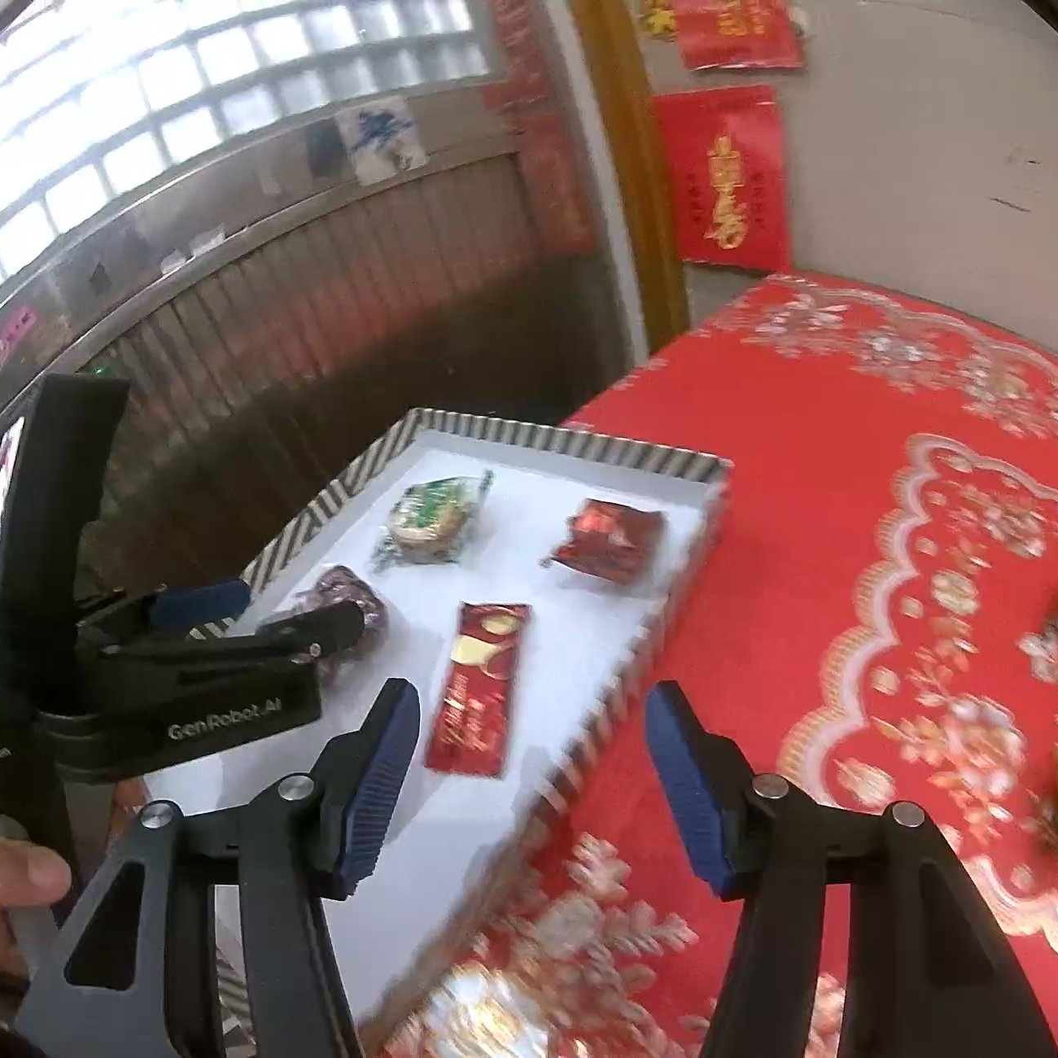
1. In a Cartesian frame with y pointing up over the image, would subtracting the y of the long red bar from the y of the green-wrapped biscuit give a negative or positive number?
positive
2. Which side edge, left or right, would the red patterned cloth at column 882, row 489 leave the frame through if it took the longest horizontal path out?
left
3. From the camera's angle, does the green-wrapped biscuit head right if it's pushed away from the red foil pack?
no
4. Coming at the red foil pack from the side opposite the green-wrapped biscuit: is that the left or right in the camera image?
right
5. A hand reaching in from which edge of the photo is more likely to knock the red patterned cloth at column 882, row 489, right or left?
right
